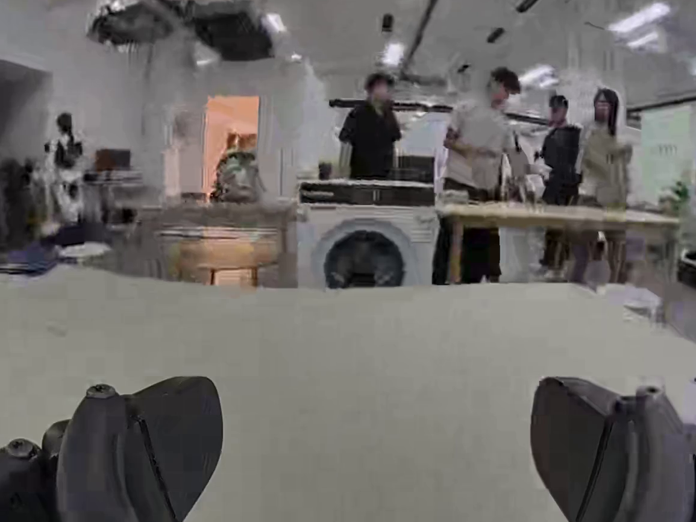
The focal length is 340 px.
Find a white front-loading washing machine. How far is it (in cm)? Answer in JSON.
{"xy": [365, 232], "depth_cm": 143.4}
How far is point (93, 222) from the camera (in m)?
2.92
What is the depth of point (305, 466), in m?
0.31
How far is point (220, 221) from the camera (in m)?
1.50
